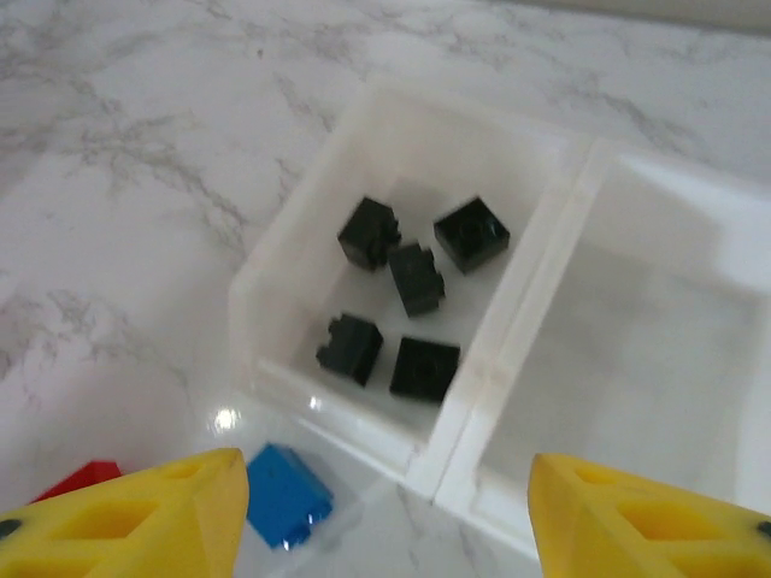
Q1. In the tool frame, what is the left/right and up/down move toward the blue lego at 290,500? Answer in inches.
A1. 1.8 inches to the left, 4.4 inches down

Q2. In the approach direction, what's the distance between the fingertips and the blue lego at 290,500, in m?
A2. about 0.093 meters

